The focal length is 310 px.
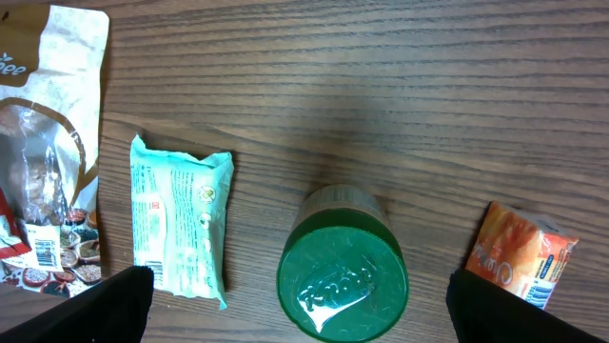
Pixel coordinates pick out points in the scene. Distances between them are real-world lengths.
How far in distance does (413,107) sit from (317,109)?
0.065 metres

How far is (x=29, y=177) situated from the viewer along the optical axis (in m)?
0.232

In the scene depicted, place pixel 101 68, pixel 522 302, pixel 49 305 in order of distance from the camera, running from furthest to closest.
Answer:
1. pixel 49 305
2. pixel 101 68
3. pixel 522 302

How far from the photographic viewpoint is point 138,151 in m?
0.226

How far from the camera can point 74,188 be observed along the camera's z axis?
24.0cm

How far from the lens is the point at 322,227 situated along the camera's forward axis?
14.8 centimetres

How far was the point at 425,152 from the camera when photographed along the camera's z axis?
0.214 m

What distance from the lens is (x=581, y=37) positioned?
0.188 meters

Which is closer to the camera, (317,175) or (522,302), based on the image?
(522,302)

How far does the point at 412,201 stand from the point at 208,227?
14.7 cm

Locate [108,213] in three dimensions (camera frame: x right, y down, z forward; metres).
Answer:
(-0.163, 0.037, 0.258)

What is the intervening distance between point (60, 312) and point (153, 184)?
0.552 feet

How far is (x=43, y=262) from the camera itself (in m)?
0.240

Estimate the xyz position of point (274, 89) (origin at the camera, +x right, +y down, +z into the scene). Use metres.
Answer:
(-0.019, -0.058, 0.219)

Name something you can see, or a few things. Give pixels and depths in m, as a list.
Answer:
- teal packet (181,224): 0.226 m
- green-lidded jar (343,276): 0.149 m
- orange packet (520,257): 0.171 m

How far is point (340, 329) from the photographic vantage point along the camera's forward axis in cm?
15.4

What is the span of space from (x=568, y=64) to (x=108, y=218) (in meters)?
0.354

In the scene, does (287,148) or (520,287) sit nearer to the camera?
(520,287)
